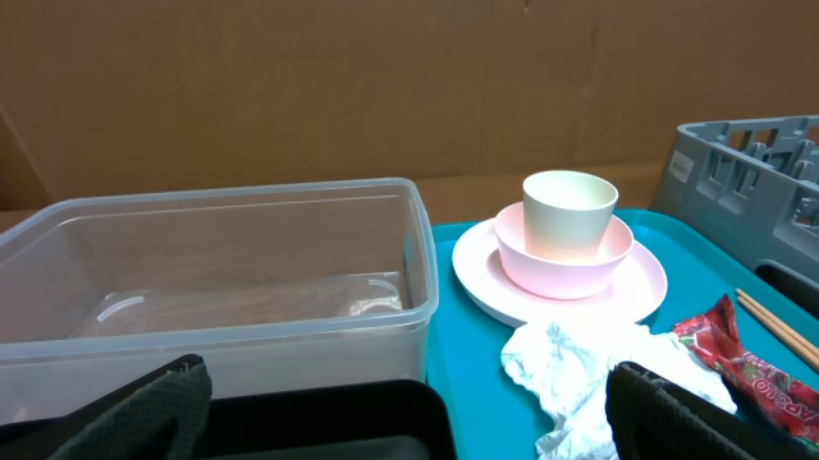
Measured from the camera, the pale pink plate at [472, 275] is 0.374 m away.
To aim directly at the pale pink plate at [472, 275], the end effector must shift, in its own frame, down.
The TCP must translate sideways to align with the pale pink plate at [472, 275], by 0.056 m right.
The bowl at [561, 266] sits 0.265 m from the gripper's fingertips.
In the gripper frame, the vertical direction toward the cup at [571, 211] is down.
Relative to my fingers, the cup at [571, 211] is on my right.
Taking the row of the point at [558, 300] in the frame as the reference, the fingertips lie below it.
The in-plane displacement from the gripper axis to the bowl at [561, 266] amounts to 0.120 m right and 0.098 m down.
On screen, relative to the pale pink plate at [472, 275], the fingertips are lower.
